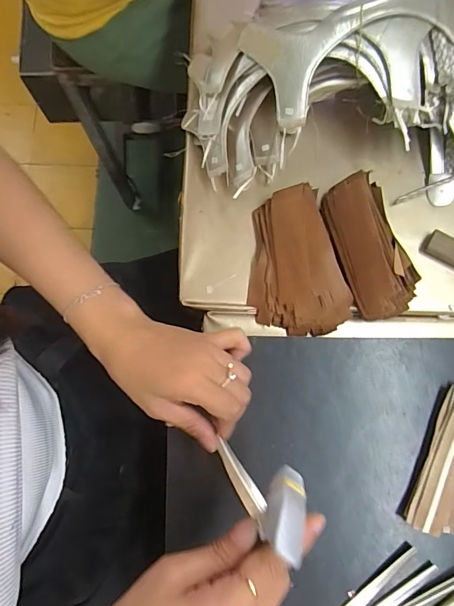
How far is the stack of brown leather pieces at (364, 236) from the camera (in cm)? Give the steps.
Edges: (340, 181), (399, 315)
True size ≈ 14.3 cm
Apparent size = √((399 − 340)² + (315 − 181)²) = 146 px
Focal length ≈ 400 px
Depth = focal length × true size ÷ apparent size = 400 × 14.3 ÷ 146 = 39.2 cm
